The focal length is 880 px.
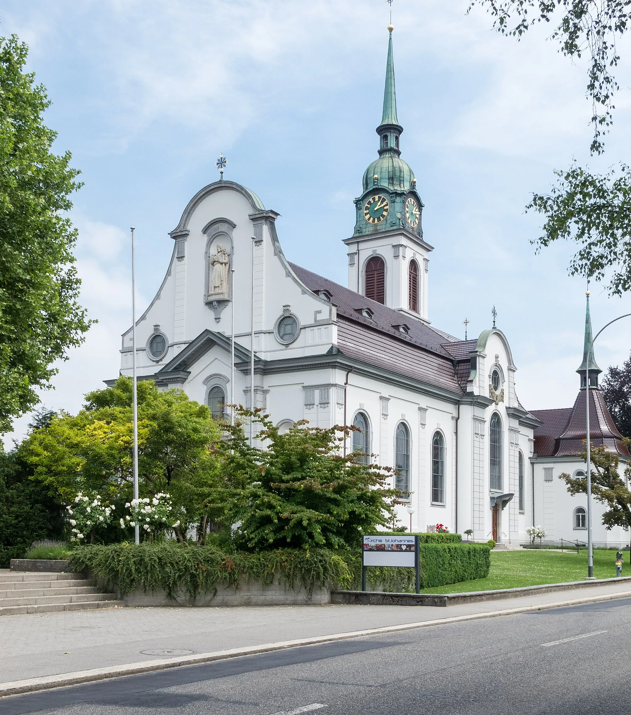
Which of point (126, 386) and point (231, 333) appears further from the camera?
point (231, 333)

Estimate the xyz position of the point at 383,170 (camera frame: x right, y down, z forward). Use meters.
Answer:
(5.02, -13.94, 65.31)

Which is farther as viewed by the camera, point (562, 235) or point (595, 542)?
point (595, 542)

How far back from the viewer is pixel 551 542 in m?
61.1

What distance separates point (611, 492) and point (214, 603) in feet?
86.6

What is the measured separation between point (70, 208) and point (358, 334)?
1832 centimetres

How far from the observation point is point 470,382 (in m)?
51.7

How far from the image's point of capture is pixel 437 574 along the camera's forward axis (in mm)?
24125

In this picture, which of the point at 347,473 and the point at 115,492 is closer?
the point at 347,473

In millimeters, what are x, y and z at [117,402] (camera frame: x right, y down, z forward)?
(-7412, 1675, 32969)

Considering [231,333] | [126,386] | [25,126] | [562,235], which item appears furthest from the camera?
[231,333]

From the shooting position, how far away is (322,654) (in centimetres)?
1218

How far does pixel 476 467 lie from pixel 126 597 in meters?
34.3

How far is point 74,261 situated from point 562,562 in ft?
84.3

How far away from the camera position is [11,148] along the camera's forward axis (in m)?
22.1

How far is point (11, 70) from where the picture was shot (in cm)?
2461

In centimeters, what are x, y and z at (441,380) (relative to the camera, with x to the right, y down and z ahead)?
(714, 133, 4988)

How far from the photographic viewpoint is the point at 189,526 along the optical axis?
31281mm

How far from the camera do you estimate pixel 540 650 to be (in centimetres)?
1227

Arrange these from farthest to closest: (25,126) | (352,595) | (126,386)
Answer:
(126,386) > (25,126) > (352,595)

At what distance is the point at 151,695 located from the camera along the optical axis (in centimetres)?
902

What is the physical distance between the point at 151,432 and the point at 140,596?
30.0 ft

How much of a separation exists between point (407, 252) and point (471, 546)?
39.0 metres
